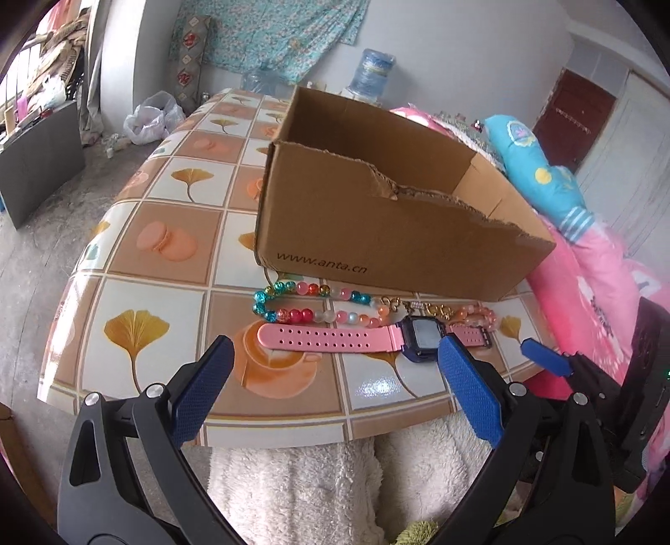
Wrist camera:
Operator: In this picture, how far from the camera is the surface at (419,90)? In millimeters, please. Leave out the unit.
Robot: 1768
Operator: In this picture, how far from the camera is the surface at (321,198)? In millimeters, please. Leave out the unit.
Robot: 159
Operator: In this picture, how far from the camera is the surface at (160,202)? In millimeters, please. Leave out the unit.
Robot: 216
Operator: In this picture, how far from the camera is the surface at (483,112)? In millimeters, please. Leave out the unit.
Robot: 1942
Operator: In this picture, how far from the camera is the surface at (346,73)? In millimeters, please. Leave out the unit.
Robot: 1610
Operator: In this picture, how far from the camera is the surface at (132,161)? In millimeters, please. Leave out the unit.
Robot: 929
